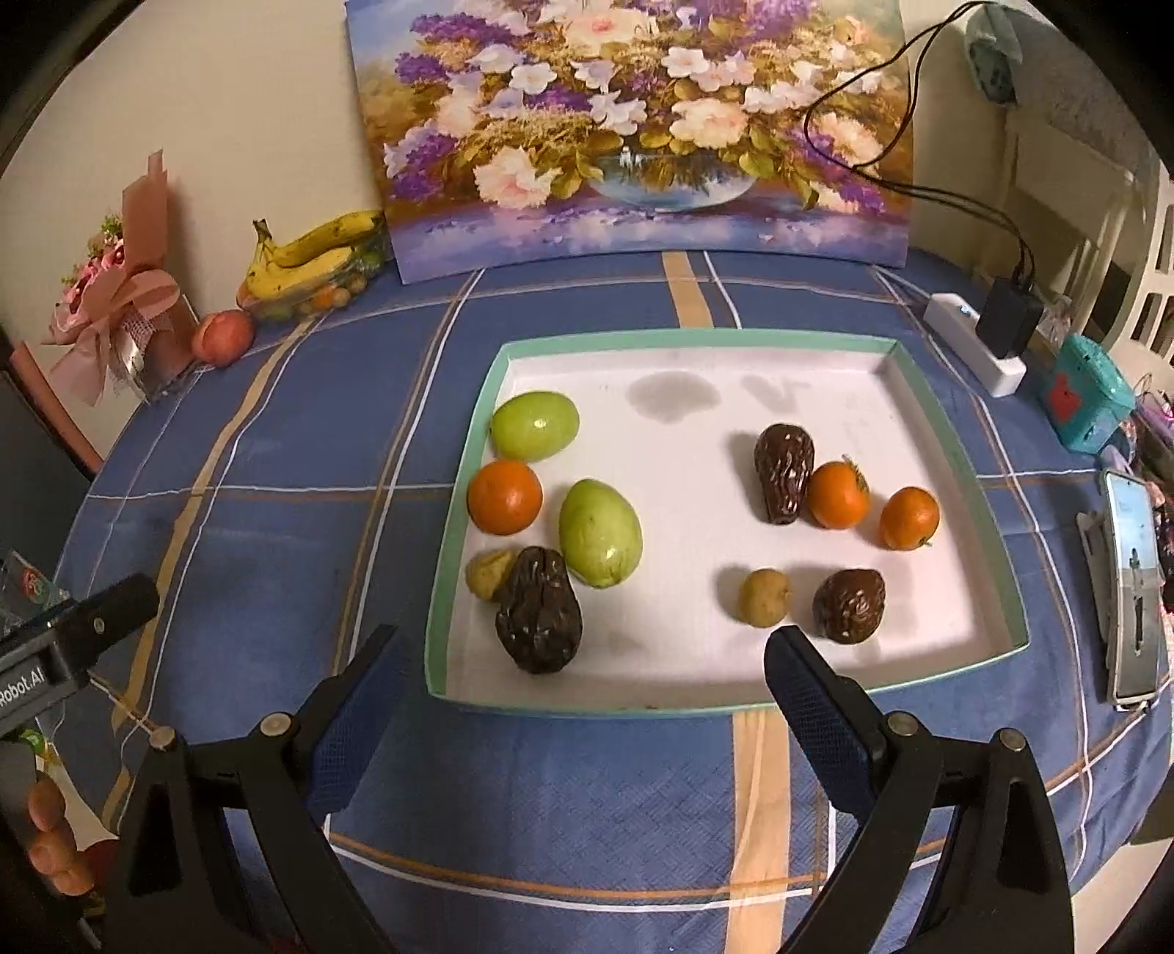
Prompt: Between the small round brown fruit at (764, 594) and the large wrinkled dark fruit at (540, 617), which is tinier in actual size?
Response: small round brown fruit

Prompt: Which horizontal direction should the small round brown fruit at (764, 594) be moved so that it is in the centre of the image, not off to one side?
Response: left

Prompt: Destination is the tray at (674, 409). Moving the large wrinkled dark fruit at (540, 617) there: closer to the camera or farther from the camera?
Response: farther

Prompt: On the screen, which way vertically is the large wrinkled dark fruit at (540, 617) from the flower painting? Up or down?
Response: down

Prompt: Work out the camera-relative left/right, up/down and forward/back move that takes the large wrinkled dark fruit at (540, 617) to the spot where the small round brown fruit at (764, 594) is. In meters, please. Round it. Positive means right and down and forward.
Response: (0.10, -0.01, 0.00)

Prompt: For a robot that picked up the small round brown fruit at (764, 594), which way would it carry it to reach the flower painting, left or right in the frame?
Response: left

